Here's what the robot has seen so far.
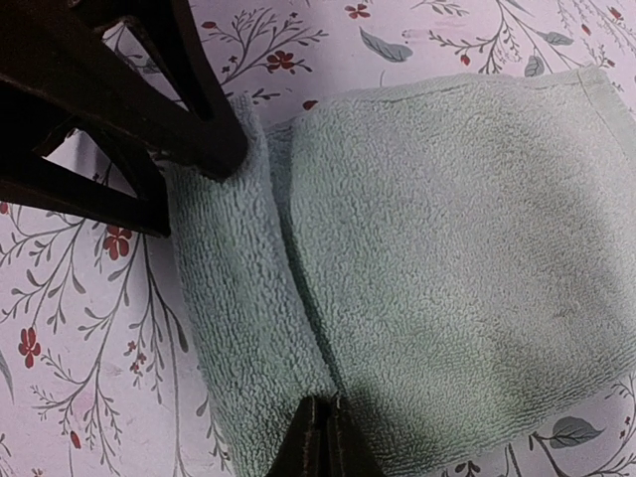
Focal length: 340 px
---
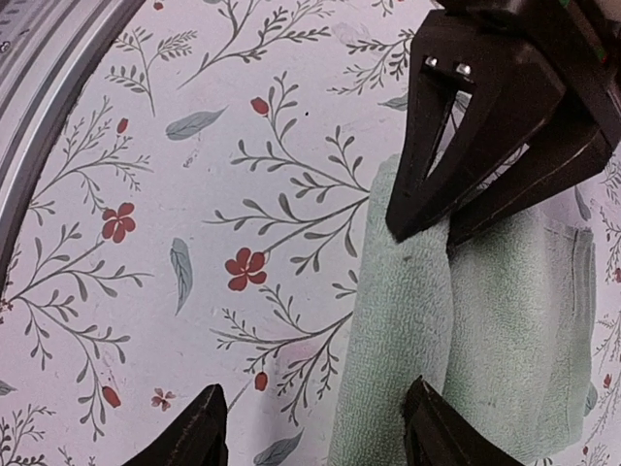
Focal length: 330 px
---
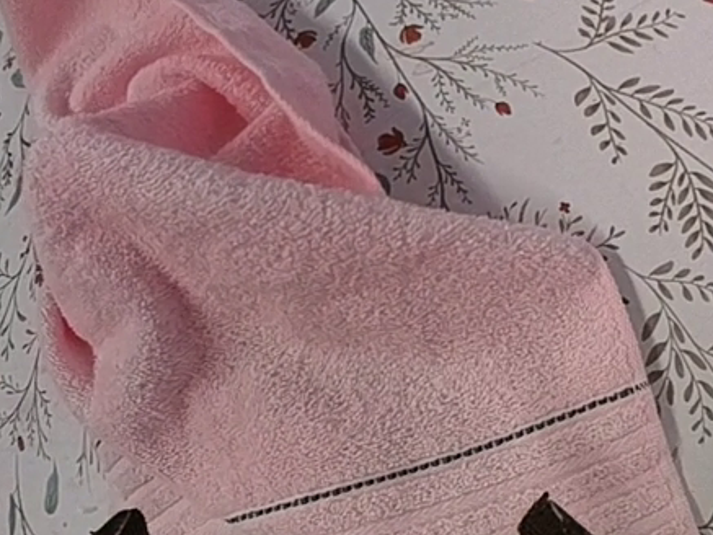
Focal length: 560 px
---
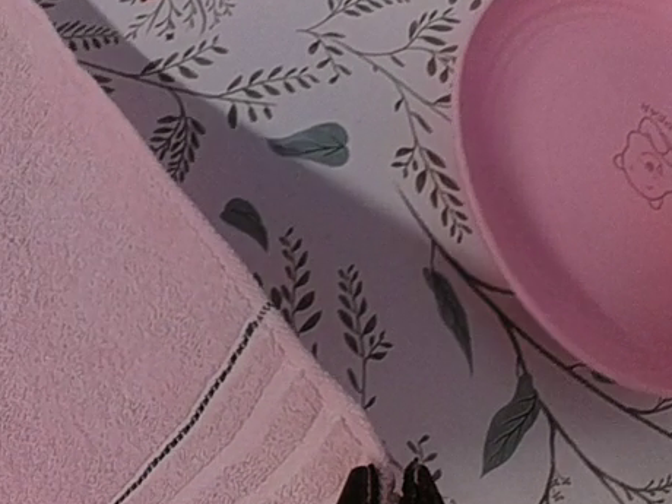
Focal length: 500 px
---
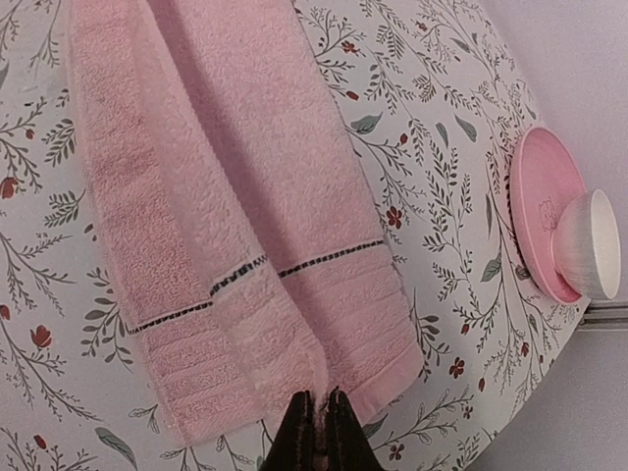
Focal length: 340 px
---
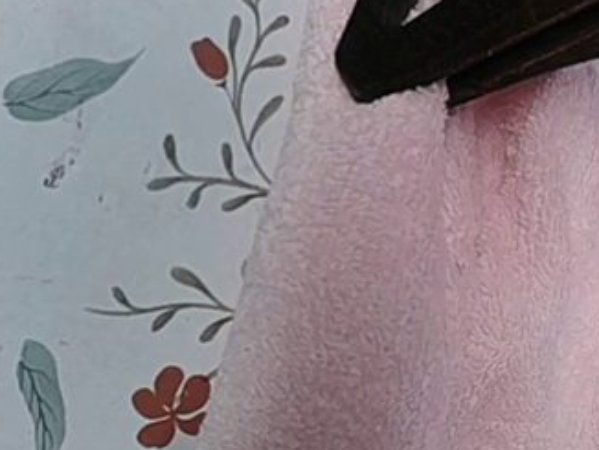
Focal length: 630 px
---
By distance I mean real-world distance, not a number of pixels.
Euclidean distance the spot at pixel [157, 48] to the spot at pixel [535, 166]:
0.095 meters
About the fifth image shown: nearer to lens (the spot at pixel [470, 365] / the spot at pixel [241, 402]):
the spot at pixel [241, 402]
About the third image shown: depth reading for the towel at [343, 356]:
0.187 meters
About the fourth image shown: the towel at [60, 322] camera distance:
0.163 meters
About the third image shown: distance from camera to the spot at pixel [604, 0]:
0.205 meters
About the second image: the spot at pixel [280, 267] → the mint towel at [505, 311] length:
0.100 meters
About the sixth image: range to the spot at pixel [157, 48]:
0.134 meters
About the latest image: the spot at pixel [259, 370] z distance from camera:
0.106 meters
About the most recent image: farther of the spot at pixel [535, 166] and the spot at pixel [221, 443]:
the spot at pixel [535, 166]
